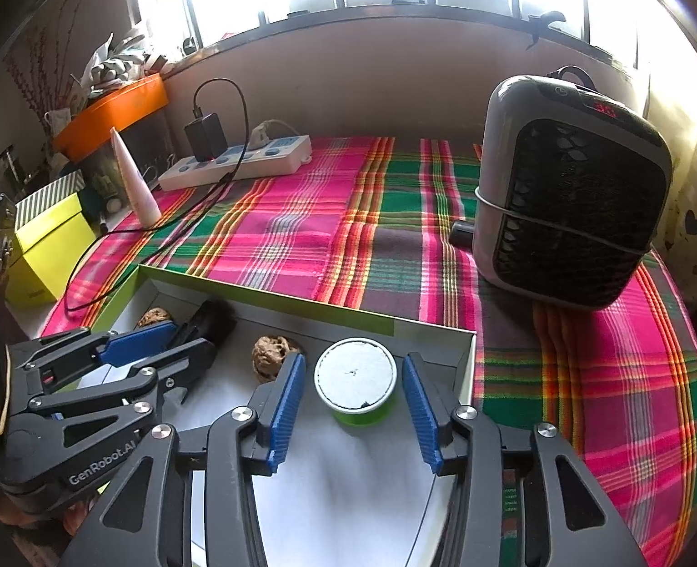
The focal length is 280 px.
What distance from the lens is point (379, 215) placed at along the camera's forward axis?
0.235m

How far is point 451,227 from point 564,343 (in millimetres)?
126

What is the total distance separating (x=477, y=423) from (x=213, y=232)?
26.5 cm

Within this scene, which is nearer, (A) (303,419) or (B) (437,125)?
(A) (303,419)

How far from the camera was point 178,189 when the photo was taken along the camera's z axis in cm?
36.3

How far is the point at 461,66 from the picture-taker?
0.298 m

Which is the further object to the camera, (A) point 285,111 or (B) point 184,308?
(A) point 285,111

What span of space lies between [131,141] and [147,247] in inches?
11.11

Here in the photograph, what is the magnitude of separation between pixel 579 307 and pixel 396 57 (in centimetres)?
40.4

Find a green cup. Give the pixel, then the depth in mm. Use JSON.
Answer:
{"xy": [355, 380], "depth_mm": 107}

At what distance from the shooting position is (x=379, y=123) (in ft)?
1.297

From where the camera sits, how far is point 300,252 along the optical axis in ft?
0.699

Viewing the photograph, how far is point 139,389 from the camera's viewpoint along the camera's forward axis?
0.281 ft

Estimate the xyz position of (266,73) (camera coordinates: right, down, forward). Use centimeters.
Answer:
(-13.8, -35.6, 36.1)

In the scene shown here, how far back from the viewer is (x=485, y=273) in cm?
15.9

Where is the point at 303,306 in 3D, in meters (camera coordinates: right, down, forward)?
(-0.022, 0.011, 0.136)

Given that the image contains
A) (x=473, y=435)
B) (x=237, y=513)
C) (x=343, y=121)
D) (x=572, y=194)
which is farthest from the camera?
(x=343, y=121)

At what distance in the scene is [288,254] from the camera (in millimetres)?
214
